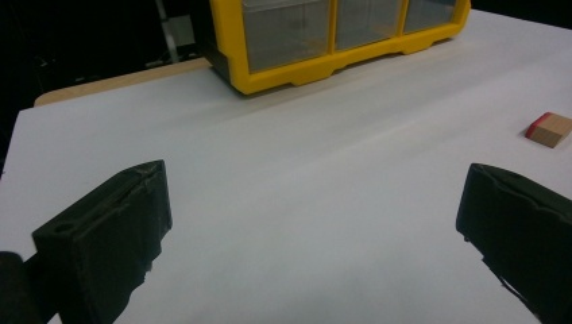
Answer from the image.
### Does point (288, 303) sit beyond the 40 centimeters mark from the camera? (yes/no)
No

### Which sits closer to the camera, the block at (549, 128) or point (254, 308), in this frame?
Point (254, 308)

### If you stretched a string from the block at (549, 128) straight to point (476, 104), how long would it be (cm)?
Approximately 7.6 centimeters

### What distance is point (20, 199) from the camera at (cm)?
Approximately 23.5 centimeters

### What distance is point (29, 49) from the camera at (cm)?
Approximately 109.9 centimeters

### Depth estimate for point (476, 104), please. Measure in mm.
Approximately 322 millimeters

